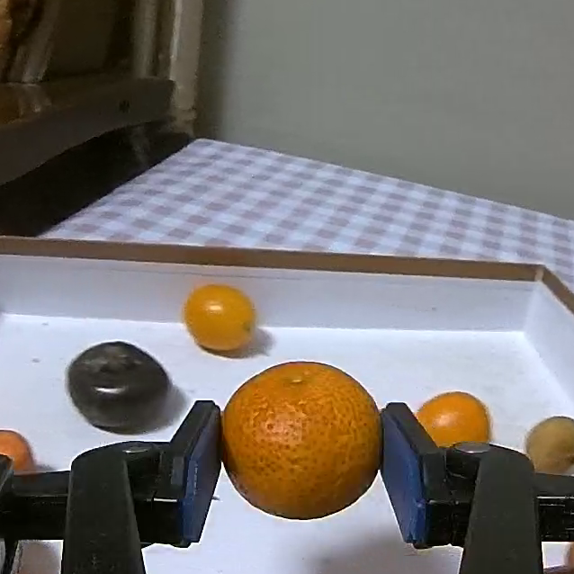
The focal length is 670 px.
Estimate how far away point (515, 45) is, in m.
0.593
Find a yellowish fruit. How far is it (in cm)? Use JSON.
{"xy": [555, 443], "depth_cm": 26.1}
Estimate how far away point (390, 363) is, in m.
0.344
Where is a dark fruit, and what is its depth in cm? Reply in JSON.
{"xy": [116, 384], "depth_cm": 26.1}
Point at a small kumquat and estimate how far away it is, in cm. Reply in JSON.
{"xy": [219, 317], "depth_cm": 32.1}
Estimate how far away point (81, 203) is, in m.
0.563
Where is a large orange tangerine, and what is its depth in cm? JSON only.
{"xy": [300, 438], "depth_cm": 13.3}
